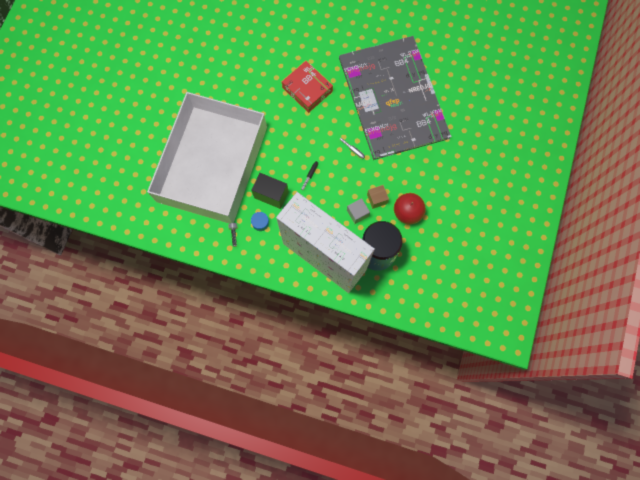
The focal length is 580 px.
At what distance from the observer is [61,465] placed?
5.546ft

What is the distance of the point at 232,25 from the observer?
1289 mm

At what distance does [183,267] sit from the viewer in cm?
183.4

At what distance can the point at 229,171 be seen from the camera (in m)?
1.202

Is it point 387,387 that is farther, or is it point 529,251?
point 387,387

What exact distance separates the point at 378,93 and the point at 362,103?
4.2 cm

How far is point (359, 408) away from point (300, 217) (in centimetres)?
93.7

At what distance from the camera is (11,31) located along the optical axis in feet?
4.220

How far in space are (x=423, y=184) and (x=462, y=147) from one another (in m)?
0.119

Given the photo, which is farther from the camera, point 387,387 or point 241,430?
point 387,387

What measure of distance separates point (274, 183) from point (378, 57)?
0.376 m

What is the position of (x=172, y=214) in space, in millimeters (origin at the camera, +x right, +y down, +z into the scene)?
(-302, -52, 1183)

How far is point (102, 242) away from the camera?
1.854 metres

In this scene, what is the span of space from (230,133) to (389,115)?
33.9 centimetres

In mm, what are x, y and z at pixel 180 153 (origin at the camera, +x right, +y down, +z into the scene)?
(-293, -181, 1212)

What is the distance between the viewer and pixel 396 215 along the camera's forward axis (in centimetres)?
114.6

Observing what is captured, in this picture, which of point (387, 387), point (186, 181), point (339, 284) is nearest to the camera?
point (339, 284)

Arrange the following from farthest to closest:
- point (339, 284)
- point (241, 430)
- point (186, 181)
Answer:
point (186, 181), point (339, 284), point (241, 430)

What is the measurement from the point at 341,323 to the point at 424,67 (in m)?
0.847

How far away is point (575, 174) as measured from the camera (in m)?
1.228

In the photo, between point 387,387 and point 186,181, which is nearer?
point 186,181

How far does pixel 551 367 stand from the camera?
3.418 ft

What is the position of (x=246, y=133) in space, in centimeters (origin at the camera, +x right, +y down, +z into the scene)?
(-15.6, -22.5, 122.3)
